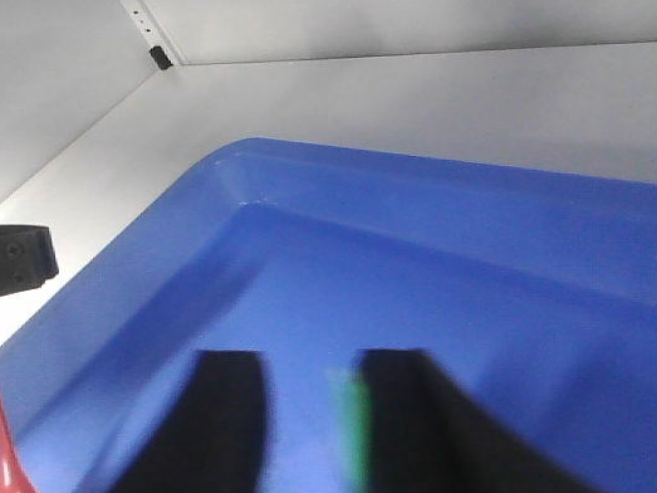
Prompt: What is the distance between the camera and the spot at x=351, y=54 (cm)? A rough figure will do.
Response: 47 centimetres

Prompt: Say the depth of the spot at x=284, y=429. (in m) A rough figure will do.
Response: 0.23 metres

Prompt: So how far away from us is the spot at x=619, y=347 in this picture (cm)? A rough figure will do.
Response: 20 centimetres

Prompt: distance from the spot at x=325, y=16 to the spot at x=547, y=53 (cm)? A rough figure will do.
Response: 17 centimetres

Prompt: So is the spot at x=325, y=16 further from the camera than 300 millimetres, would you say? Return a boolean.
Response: true

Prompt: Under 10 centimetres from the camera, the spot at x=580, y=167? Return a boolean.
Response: false

